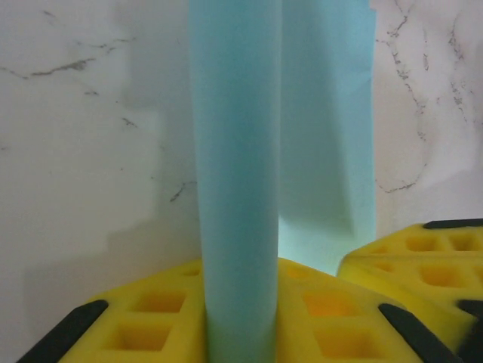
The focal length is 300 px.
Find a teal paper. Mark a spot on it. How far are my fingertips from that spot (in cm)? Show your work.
Where the fingertips would meet: pixel (243, 272), depth ≈ 9.5 cm
Teal paper: pixel (235, 35), depth ≈ 4.7 cm
Ahead = object depth − fingertip depth = 4.7 − 9.5 = -4.8 cm
Right of the fingertips ≈ -0.2 cm
Down from the fingertips ≈ -5.3 cm
Total distance = √(ahead² + right² + down²) = √((-4.8)² + (-0.2)² + (-5.3)²) = 7.2 cm
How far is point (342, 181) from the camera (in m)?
0.109
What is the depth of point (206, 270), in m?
0.063
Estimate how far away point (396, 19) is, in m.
0.105
